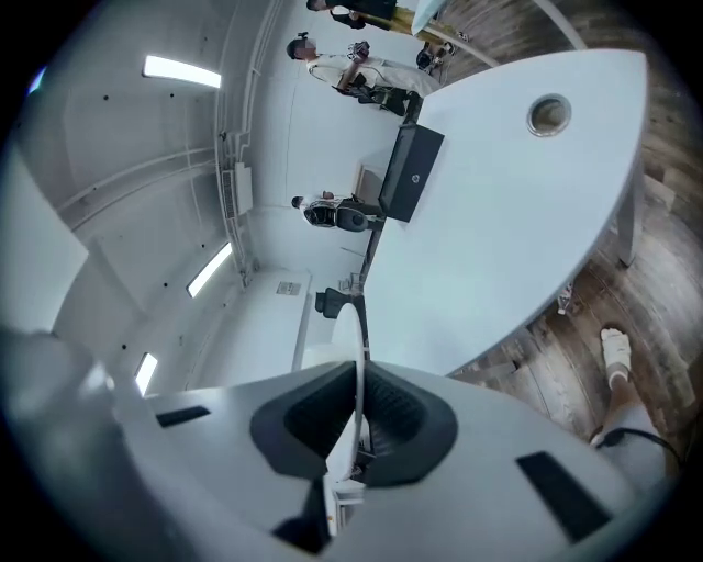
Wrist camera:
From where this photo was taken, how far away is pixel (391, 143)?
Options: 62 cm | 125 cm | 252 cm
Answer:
252 cm
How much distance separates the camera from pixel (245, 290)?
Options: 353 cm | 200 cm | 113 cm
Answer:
353 cm
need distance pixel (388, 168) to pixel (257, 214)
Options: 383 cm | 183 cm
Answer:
383 cm
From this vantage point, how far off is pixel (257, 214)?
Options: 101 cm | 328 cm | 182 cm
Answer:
328 cm
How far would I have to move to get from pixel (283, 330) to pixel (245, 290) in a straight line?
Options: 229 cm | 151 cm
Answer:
151 cm
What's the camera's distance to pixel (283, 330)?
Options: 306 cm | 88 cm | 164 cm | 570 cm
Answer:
306 cm
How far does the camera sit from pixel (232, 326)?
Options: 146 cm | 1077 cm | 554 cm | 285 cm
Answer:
285 cm
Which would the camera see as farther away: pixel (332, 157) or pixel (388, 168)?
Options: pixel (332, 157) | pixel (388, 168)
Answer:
pixel (332, 157)
